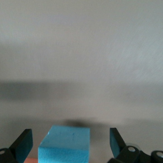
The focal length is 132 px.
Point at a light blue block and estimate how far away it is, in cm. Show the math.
Location: (64, 144)
Edges: (40, 144), (89, 144)
Span in pixels = 89 - 40 = 49 px
Actual span ≈ 5.7 cm
Depth = focal length * actual span / span in pixels = 132 * 5.7 / 49 = 15.4 cm
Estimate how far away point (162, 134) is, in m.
0.202
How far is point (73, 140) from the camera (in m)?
0.161
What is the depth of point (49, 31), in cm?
20.3
